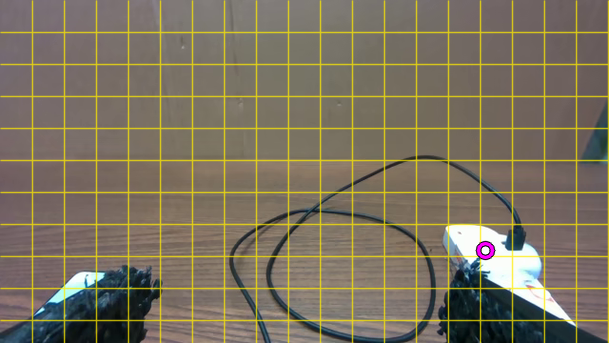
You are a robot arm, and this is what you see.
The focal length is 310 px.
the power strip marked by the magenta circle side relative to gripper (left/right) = Right
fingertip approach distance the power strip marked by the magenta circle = 0.167 m
